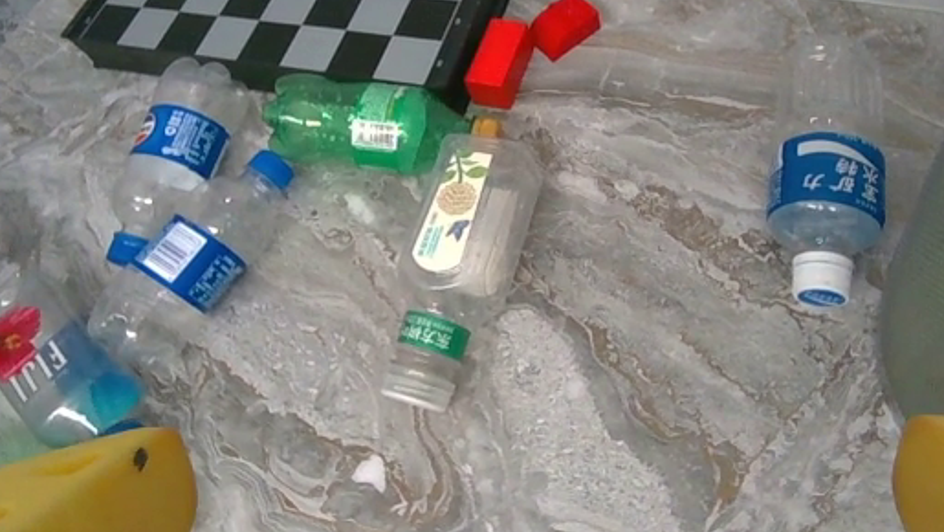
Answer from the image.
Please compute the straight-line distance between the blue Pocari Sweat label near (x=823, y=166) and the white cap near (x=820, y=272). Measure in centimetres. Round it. 6 cm
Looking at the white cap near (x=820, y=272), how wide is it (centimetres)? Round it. 3 cm
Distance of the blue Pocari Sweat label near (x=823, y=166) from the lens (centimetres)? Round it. 39 cm
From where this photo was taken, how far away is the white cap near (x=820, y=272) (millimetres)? 382 mm
